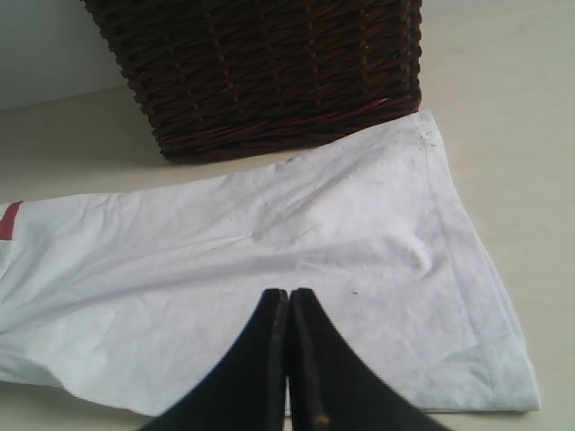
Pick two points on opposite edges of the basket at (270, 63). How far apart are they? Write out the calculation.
True span ≈ 27.9 cm
Opposite edges: (128, 81), (419, 81)
Span in pixels = 419 - 128 = 291 px
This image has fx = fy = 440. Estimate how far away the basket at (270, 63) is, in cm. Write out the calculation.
Depth = focal length * true span / span in pixels = 440 * 27.9 / 291 = 42.2 cm
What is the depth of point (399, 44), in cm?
39.5
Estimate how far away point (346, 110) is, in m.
0.43
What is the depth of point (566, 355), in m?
0.25
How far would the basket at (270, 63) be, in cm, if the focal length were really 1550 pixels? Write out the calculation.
Depth = focal length * true span / span in pixels = 1550 * 27.9 / 291 = 148.6 cm
